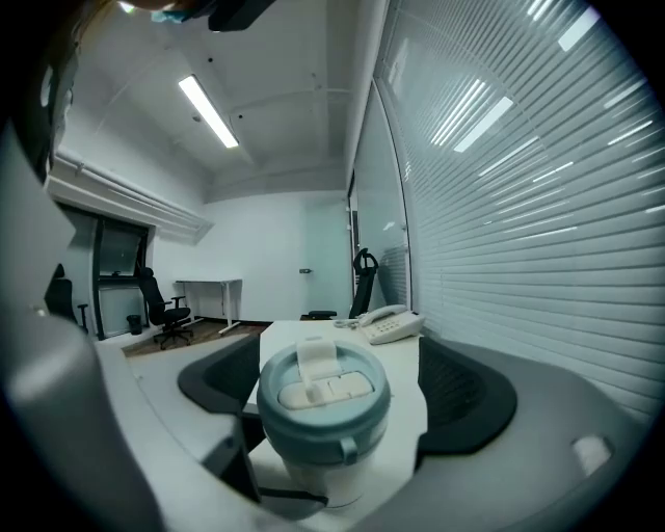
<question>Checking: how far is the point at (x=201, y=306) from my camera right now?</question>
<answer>2.49 m</answer>
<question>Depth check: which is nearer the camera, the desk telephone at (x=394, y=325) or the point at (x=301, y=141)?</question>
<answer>the desk telephone at (x=394, y=325)</answer>
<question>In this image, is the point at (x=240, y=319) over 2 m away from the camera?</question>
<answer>yep</answer>
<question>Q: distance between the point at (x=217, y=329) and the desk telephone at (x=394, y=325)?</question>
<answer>2.97 m</answer>
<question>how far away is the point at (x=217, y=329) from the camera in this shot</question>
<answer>2.20 m</answer>
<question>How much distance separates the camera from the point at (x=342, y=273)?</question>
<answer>2.58 m</answer>
